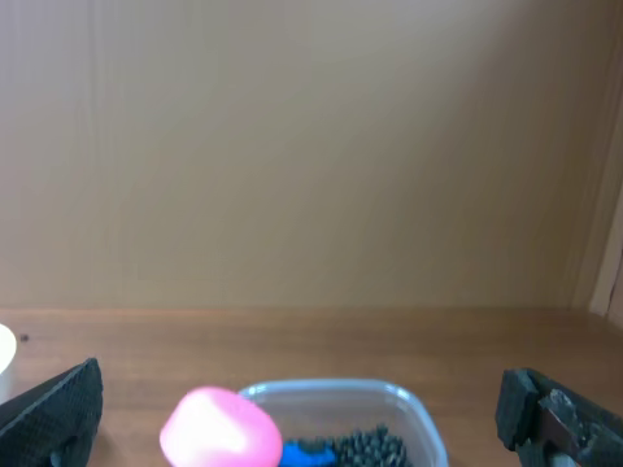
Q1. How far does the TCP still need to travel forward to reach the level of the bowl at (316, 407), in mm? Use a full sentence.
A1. Along the gripper's pointing direction, the bowl at (316, 407) lies ahead of the fingertips by 191 millimeters.

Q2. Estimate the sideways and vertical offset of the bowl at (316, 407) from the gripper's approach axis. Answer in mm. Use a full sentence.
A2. Aligning the claw with the bowl at (316, 407) in the tool frame takes 6 millimeters to the right and 212 millimeters down.

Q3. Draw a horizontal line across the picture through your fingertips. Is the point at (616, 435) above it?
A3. No.

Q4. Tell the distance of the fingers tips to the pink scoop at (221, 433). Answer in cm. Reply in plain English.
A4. Straight-line range from the fingertips to the pink scoop at (221, 433): 16.4 centimeters.

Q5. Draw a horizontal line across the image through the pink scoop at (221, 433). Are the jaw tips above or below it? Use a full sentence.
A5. The jaw tips appear above the pink scoop at (221, 433) in the image.

